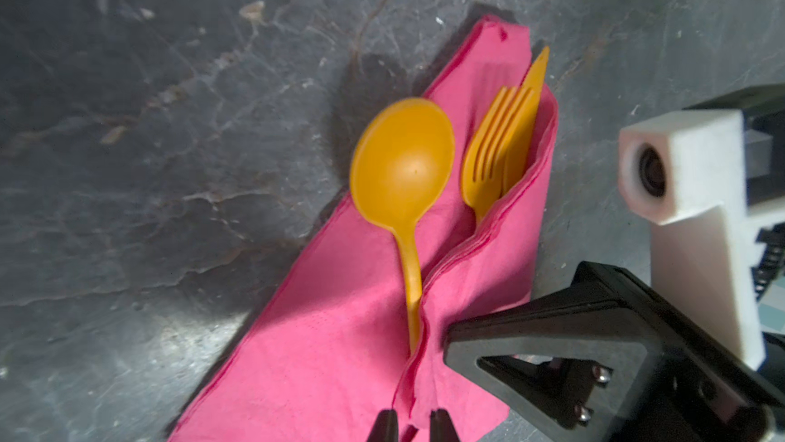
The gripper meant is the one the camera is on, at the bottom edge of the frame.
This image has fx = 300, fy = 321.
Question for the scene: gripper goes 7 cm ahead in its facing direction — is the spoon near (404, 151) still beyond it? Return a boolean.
false
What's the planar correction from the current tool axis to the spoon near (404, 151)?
0.1 cm left and 7.1 cm up
